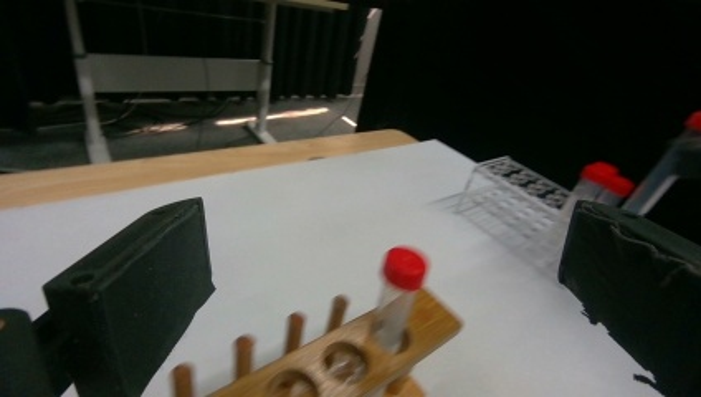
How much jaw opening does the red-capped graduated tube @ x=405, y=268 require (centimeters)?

1.6

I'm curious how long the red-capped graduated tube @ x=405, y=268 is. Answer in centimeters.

5.1

